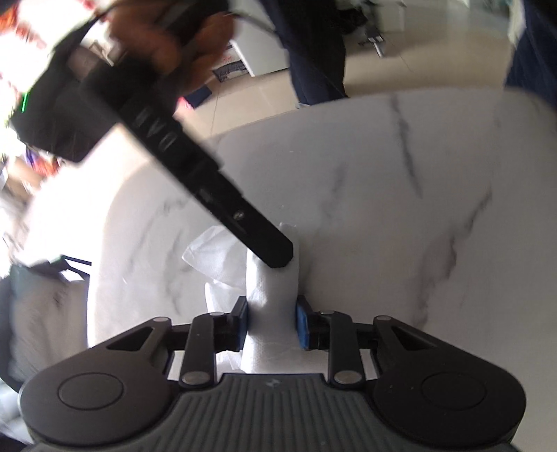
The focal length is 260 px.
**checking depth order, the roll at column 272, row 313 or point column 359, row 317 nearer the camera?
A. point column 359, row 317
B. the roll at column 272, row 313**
B

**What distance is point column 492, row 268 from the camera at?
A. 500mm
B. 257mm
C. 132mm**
C

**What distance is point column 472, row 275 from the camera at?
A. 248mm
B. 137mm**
B

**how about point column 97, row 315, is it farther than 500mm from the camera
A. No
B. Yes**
A

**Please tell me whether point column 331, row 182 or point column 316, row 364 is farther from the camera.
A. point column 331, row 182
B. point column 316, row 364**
A

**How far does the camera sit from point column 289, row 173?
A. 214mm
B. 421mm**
A

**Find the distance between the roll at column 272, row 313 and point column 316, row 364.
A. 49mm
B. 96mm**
A

